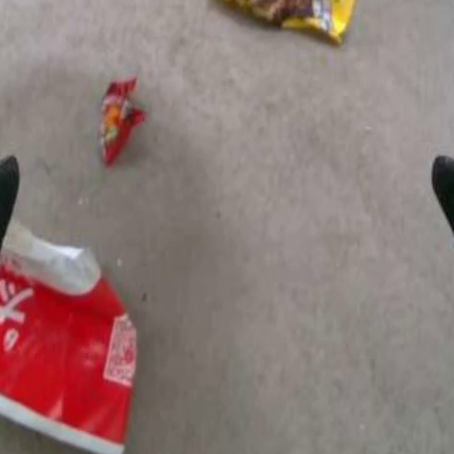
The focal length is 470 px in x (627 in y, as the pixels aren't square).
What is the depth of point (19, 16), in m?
0.483
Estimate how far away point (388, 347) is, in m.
0.388
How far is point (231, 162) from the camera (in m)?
0.456
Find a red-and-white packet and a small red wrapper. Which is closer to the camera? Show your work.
Red-and-white packet: at (48, 362), depth: about 28.8 cm
Small red wrapper: at (120, 113), depth: about 42.7 cm
Compare the depths: 28.8 < 42.7
Answer: red-and-white packet
